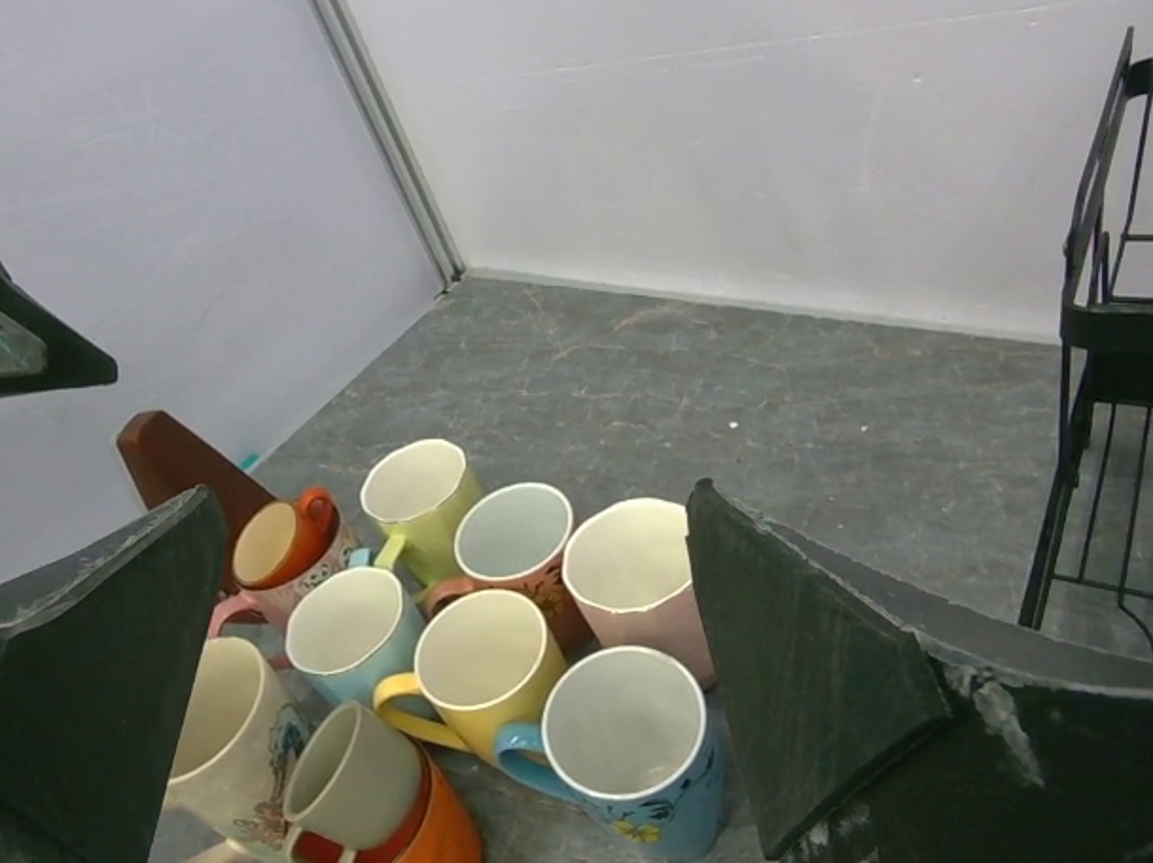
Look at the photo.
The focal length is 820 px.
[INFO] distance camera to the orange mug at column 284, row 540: 0.565 meters
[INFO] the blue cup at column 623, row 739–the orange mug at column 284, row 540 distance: 0.262 meters
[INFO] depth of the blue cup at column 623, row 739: 0.427 meters
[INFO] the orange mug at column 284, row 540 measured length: 0.087 meters
